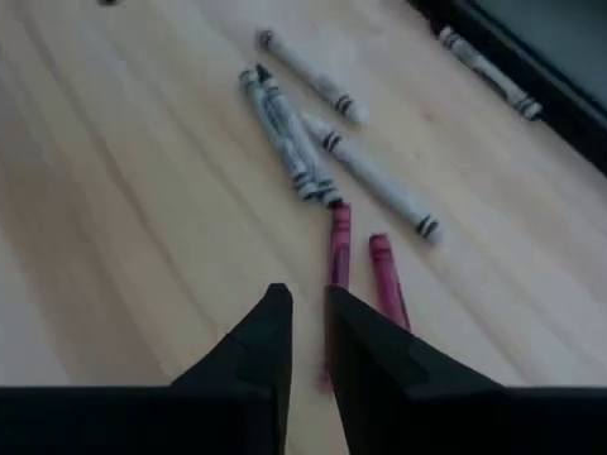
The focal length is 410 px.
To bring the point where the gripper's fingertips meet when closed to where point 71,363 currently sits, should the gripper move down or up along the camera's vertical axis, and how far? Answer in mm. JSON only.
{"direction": "down", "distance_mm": 29}

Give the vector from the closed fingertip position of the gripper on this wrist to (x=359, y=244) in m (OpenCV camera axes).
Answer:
(0.022, -0.012, 0.076)

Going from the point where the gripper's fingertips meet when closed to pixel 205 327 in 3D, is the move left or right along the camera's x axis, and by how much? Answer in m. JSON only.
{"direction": "left", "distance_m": 0.040}

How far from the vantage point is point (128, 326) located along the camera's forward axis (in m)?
0.15

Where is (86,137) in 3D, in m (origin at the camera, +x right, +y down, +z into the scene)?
(-0.100, -0.041, 0.182)

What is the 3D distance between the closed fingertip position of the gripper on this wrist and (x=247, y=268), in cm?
6.5

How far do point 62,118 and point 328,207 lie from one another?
13.0cm

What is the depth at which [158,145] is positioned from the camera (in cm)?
18.8

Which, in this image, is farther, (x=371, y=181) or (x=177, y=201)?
(x=371, y=181)

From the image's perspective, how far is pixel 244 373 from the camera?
60mm

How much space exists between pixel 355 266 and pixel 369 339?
106mm

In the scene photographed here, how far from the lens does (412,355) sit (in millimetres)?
69

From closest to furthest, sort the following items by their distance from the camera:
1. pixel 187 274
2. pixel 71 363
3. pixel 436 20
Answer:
pixel 71 363 → pixel 187 274 → pixel 436 20

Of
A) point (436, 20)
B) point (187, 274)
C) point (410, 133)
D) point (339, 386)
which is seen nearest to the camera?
point (339, 386)

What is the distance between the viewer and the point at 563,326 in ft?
0.61

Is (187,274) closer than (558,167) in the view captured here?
Yes

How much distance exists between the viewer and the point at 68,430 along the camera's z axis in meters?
0.03

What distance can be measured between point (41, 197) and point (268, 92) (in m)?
0.12

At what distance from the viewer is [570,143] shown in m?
0.24

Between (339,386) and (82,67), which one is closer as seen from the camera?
(339,386)

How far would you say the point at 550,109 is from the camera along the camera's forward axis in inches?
9.67

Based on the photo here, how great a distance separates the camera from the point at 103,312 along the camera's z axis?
5.85 inches

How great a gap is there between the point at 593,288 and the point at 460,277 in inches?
2.60

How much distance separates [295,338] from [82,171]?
116 mm

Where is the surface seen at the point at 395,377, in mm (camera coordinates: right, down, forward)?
(13, 22, 62)

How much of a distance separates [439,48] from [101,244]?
0.23 meters

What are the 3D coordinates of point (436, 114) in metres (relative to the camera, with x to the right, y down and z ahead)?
(0.073, -0.063, 0.235)
